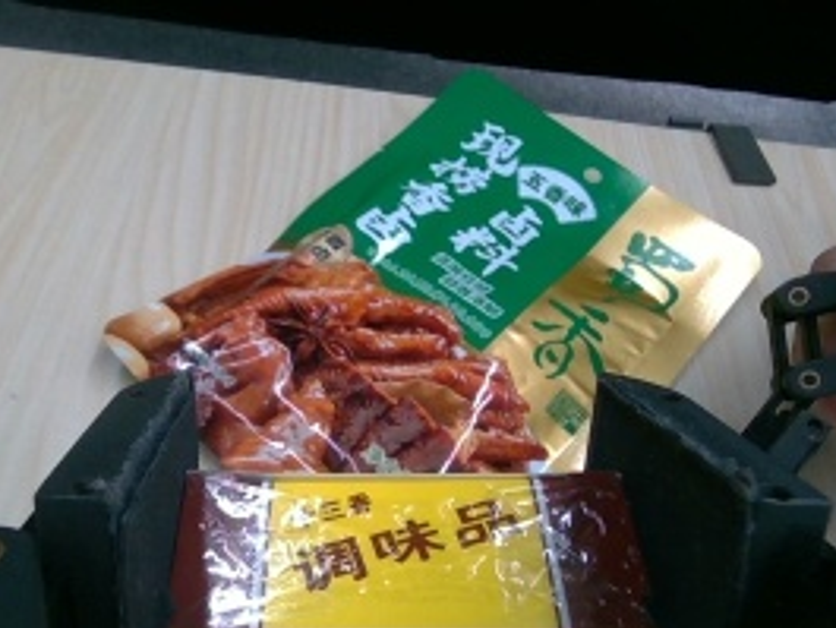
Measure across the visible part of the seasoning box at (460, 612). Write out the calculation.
Physical size ≈ 5.4 cm
Opposite edges: (175, 612), (645, 612)
Size in pixels = 645 - 175 = 470 px
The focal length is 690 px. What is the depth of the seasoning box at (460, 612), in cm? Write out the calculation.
Distance = focal length * physical size / size in pixels = 690 * 5.4 / 470 = 7.9 cm
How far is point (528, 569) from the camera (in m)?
0.079
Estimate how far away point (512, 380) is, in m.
0.251
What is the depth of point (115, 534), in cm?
6.6
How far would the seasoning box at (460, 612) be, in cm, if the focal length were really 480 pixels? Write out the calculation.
Distance = focal length * physical size / size in pixels = 480 * 5.4 / 470 = 5.5 cm
